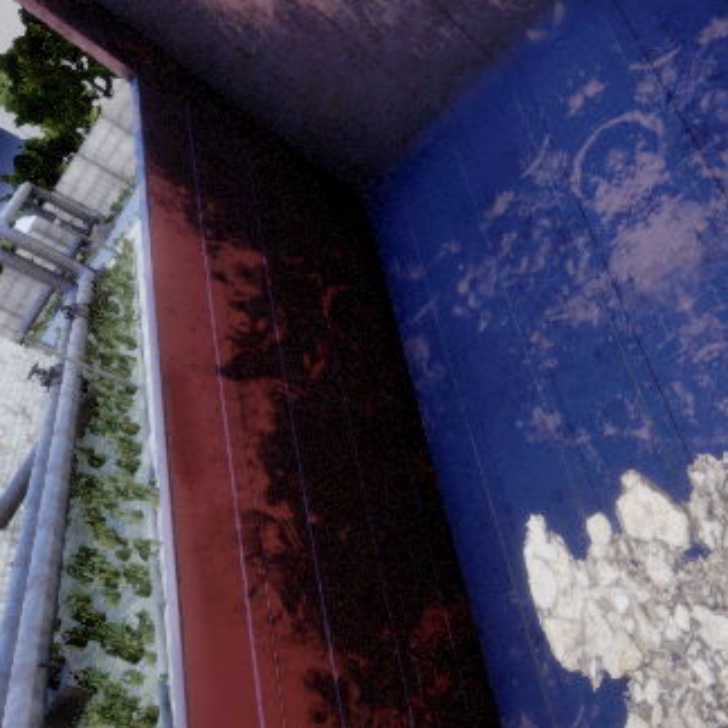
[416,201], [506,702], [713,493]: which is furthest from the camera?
[416,201]

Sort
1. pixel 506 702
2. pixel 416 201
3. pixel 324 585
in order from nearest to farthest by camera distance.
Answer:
1. pixel 324 585
2. pixel 506 702
3. pixel 416 201

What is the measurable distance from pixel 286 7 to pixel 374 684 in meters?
3.06

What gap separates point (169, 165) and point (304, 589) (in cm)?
199

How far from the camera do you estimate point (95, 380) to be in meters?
26.4

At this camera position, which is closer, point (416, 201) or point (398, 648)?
point (398, 648)

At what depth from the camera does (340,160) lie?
4.11 meters

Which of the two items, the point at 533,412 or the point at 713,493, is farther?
the point at 533,412

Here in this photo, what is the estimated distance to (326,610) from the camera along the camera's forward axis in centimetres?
283

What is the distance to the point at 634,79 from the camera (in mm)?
2928

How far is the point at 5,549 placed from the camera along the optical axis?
22.8 m

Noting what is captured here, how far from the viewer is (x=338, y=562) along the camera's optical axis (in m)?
2.96

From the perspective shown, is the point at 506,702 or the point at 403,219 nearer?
the point at 506,702

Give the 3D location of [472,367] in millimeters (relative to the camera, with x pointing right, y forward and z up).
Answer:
(538, 3452, -8)

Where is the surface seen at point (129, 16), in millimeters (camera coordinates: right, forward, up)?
(-1168, 3662, 1761)

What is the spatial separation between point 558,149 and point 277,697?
2.51 metres

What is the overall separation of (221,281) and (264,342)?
0.33 meters

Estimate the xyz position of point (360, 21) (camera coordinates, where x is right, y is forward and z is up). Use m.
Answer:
(-0.01, 3.48, 1.71)

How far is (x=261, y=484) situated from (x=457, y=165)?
6.35 feet

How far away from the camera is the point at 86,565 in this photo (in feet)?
53.7

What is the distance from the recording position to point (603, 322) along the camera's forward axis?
2915 millimetres

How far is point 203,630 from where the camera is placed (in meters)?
2.51

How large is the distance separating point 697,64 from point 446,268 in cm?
152
